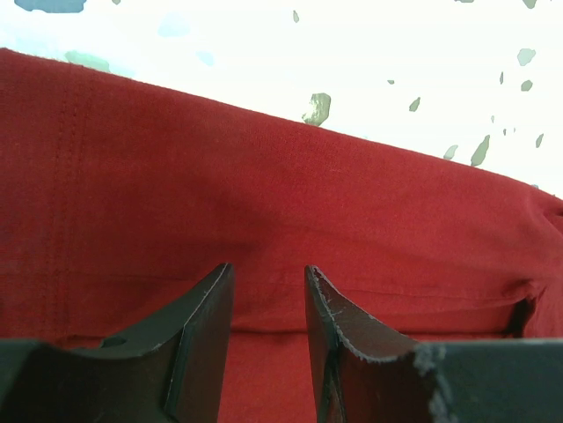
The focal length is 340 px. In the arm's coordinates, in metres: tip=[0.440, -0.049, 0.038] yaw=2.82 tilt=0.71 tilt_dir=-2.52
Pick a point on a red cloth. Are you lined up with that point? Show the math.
Red cloth: at (137, 185)
Spot straight below the gripper: (251, 255)
Gap right in the picture ~ -0.046 m
Gap up in the picture ~ 0.038 m
Picture right, in the arm's axes = (cos(yaw), sin(yaw)) = (cos(2.82), sin(2.82)) = (-0.949, 0.316)
Picture up, in the arm's axes = (-sin(yaw), cos(yaw)) = (-0.316, -0.949)
Move = gap right * picture right + gap up * picture up = -0.046 * (-0.949, 0.316) + 0.038 * (-0.316, -0.949) = (0.032, -0.051) m
Target = tip + move = (0.440, -0.049) + (0.032, -0.051) = (0.472, -0.100) m
Length of the move = sqrt(0.032**2 + (-0.051)**2) = 0.060 m
Lined up (within 0.02 m)? 0.060 >= 0.02, so no
